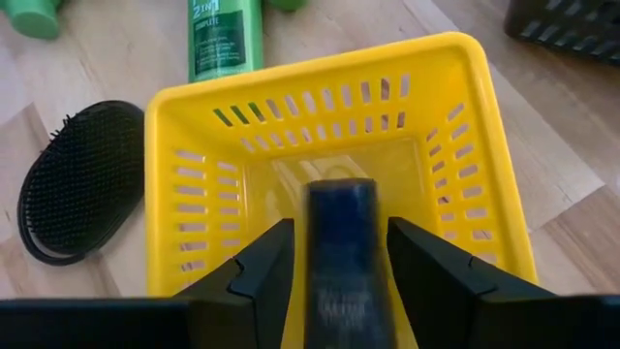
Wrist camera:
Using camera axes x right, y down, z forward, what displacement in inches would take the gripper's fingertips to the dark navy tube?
-0.1, 0.4, -0.2
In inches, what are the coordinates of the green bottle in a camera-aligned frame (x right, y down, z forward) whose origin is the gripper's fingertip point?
-2.2, -3.3, 1.6
